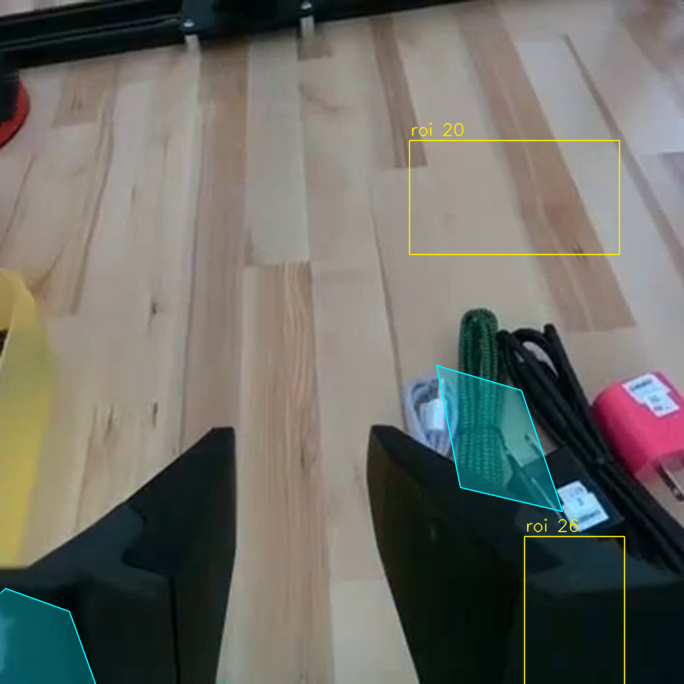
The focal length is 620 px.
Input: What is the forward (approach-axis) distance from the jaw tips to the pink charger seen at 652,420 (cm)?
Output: 15.2 cm
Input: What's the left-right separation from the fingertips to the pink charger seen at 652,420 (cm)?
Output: Right by 17.0 cm
